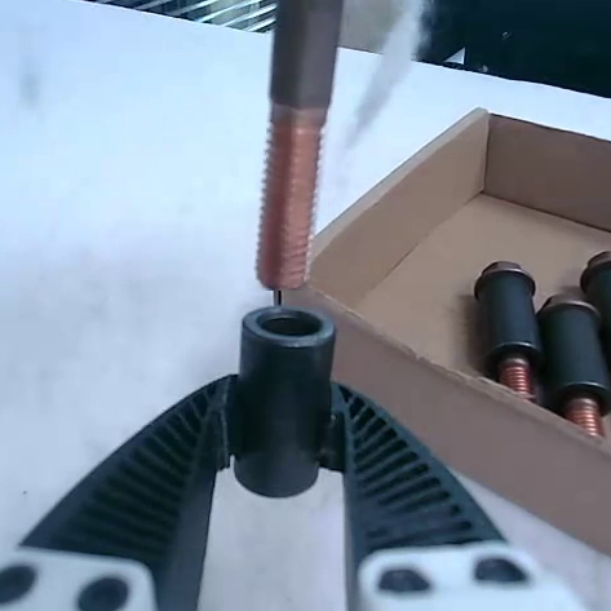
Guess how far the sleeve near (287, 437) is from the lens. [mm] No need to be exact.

121

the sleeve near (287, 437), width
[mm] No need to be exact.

21

